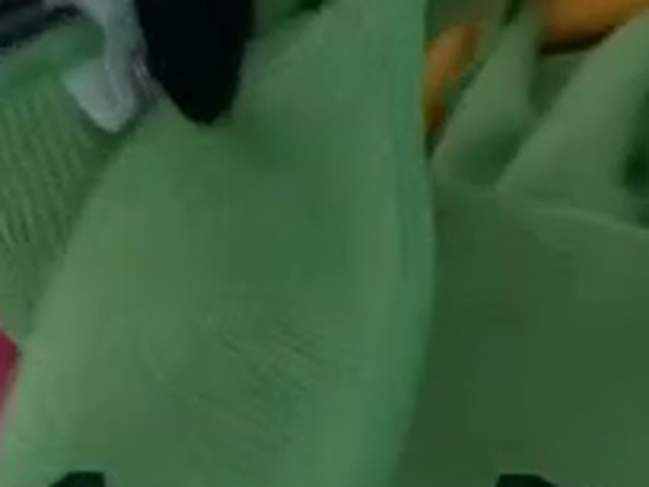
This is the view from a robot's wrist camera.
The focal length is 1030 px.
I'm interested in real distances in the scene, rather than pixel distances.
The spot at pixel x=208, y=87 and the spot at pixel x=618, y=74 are 16.9 cm apart.
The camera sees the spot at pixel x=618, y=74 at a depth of 29.6 cm.
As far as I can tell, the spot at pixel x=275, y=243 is 14.1 cm from the camera.
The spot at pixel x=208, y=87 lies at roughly 15.9 cm from the camera.
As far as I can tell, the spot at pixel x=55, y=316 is 13.6 cm from the camera.
